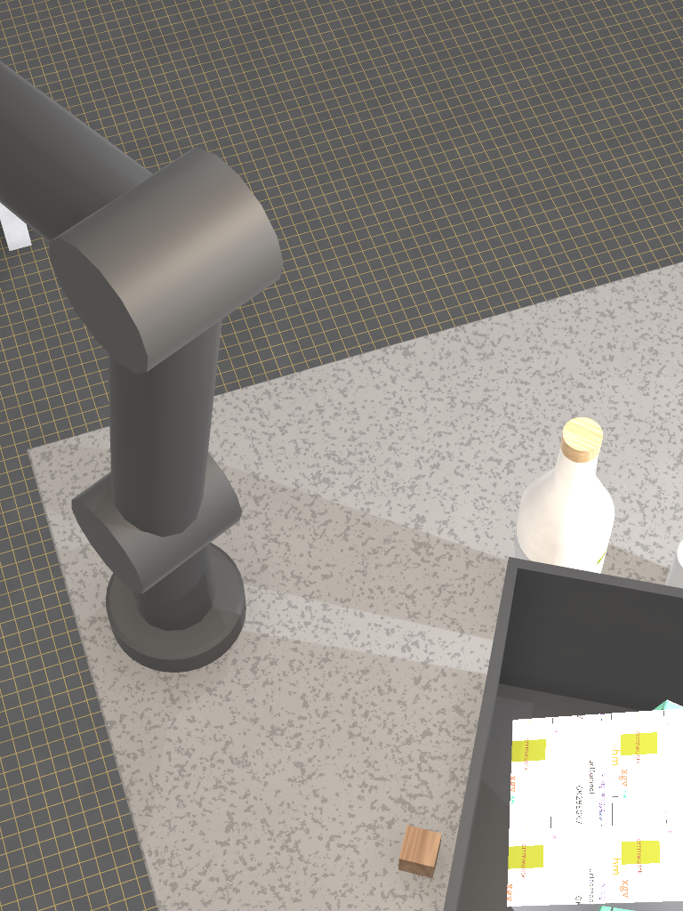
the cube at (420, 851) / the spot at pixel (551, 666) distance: 0.19 meters
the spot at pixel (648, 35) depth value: 3.09 meters
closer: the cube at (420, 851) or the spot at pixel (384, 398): The cube at (420, 851)
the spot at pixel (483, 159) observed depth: 2.94 meters
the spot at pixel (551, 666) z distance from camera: 1.43 meters
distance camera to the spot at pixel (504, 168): 2.93 meters
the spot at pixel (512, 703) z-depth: 1.47 meters
